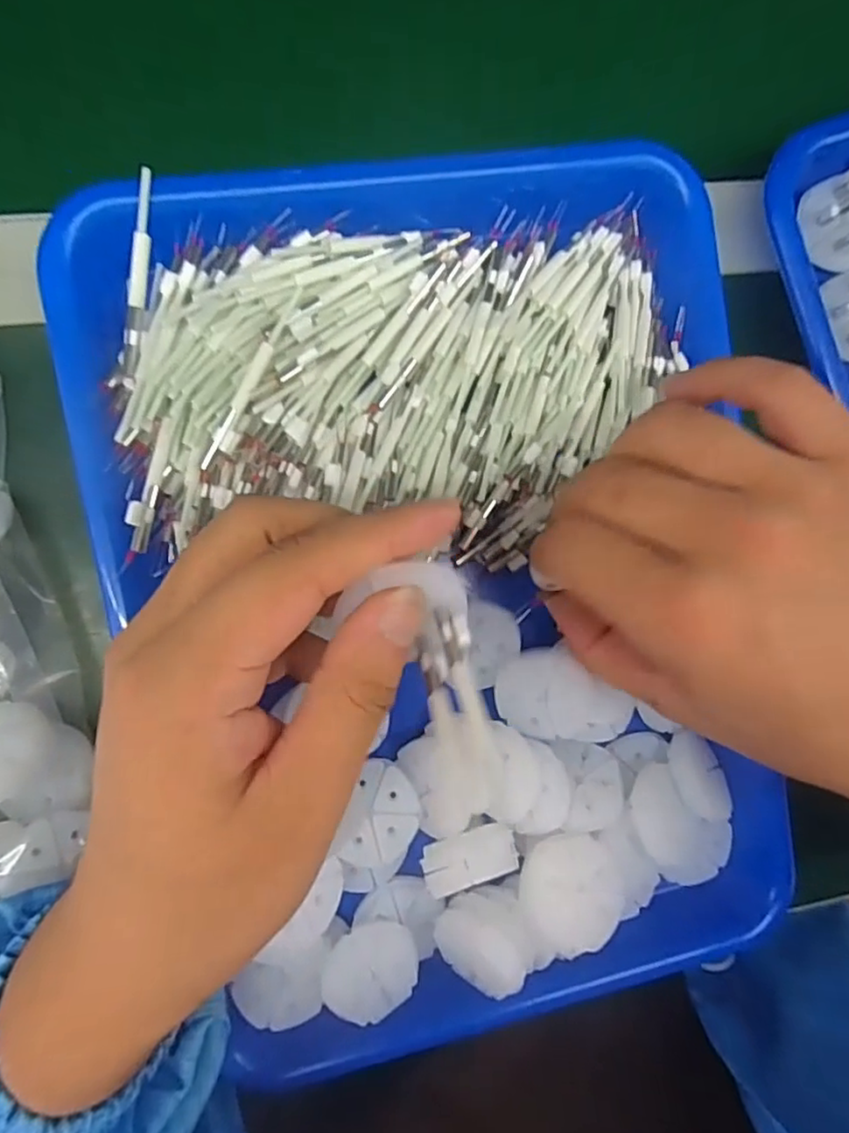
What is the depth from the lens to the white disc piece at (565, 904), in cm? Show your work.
Edge pixels: (571, 834), (571, 959)
Actual span across the view: about 4.7 cm
Span in pixels = 959 - 834 = 125 px
Focal length: about 620 px
Depth = focal length * actual span / span in pixels = 620 * 4.7 / 125 = 23.3 cm
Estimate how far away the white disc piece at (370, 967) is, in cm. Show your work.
Edge pixels: (369, 922), (369, 1025)
Actual span across the view: about 4.0 cm
Span in pixels = 1025 - 922 = 103 px
Depth = focal length * actual span / span in pixels = 620 * 4.0 / 103 = 24.1 cm
